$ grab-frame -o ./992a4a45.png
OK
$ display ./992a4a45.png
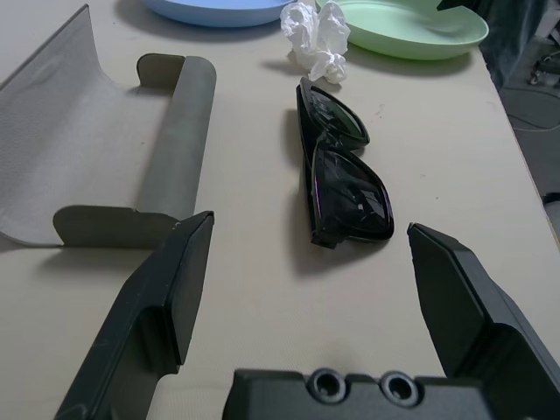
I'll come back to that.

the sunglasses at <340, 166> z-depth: 19 centimetres.
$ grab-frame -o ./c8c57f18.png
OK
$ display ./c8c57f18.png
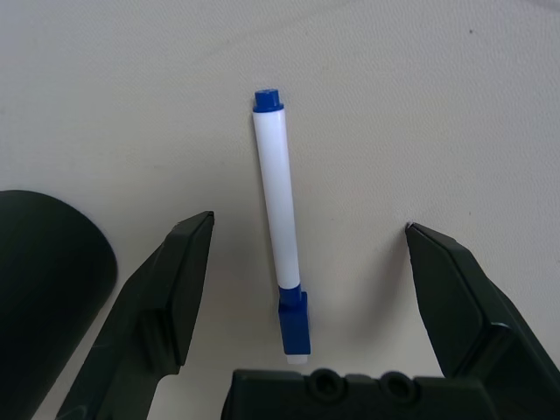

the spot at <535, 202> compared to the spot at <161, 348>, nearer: The spot at <161, 348>.
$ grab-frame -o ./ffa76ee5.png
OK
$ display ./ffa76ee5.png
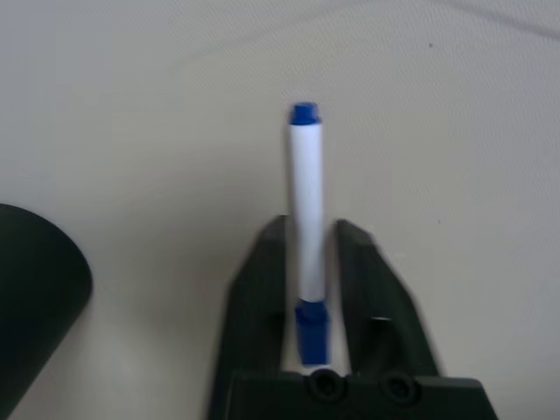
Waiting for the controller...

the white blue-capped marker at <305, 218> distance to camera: 12 centimetres.
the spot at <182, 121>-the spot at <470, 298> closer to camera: The spot at <182, 121>.
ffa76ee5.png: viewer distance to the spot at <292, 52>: 10 centimetres.
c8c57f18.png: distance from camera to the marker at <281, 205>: 13 centimetres.
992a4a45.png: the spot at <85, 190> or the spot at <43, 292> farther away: The spot at <85, 190>.
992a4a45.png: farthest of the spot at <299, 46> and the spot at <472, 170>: The spot at <299, 46>.
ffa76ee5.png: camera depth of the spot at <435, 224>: 12 centimetres.
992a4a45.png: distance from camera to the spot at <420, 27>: 41 centimetres.
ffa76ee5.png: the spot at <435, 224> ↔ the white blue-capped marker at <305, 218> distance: 5 centimetres.
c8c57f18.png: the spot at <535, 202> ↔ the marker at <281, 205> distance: 9 centimetres.
